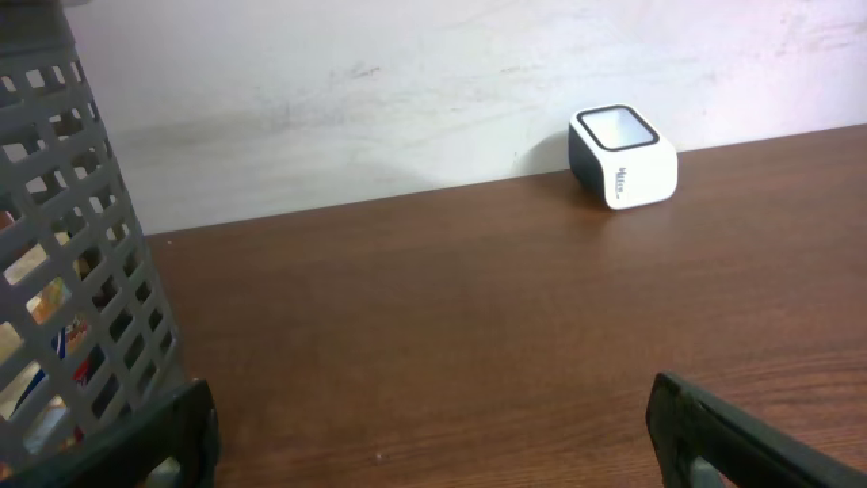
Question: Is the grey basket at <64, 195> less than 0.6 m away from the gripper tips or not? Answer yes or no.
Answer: Yes.

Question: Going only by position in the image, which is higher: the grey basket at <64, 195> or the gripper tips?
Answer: The grey basket at <64, 195>.

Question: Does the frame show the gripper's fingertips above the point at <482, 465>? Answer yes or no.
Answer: Yes.

